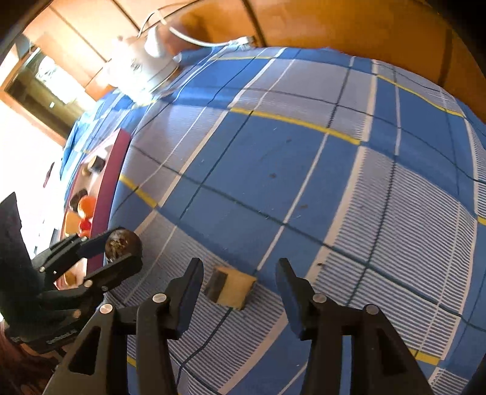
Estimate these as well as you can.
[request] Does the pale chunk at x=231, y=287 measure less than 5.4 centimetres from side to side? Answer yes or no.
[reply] yes
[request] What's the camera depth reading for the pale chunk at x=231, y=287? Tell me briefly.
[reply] 12 centimetres or so.
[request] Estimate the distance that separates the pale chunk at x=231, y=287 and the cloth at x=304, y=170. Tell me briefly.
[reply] Approximately 12 centimetres.
